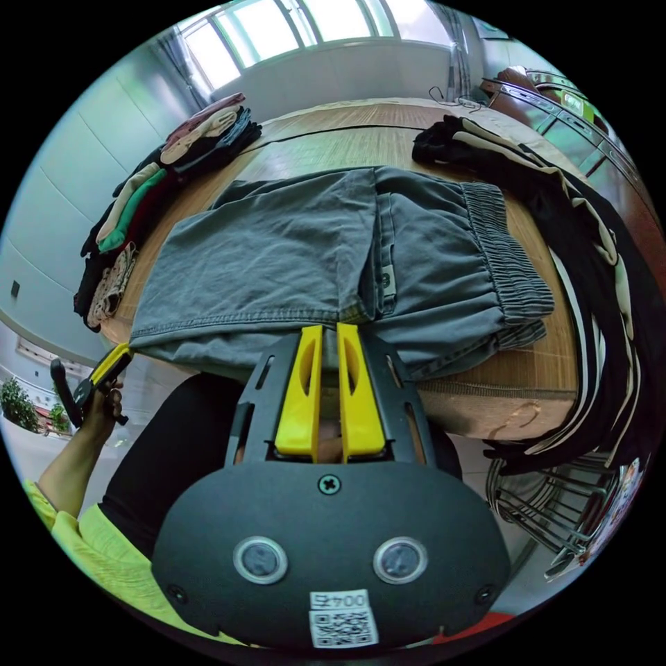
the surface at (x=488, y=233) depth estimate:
164 mm
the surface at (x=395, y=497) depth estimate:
41 mm
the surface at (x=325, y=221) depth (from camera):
214 mm
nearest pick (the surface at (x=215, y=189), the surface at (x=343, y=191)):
The surface at (x=343, y=191)
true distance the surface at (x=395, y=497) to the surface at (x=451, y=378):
152 mm
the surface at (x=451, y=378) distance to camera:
162 mm
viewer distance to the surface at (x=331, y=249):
204 mm
